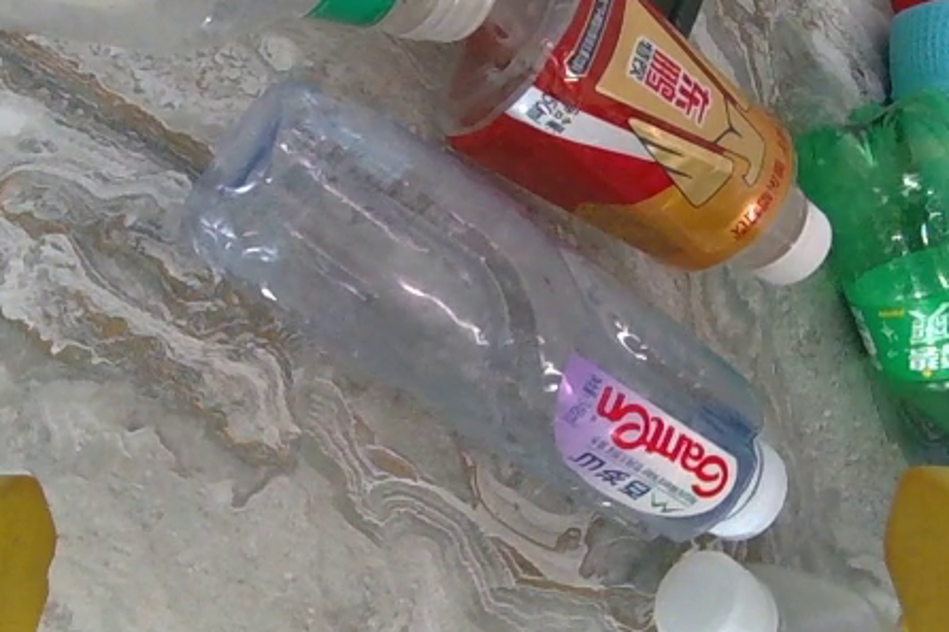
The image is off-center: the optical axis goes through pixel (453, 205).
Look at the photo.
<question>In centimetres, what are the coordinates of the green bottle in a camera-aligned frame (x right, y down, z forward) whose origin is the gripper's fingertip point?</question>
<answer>[16.8, -1.7, 20.6]</answer>
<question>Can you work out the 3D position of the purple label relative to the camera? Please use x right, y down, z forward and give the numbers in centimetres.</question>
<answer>[4.3, 6.0, 20.3]</answer>
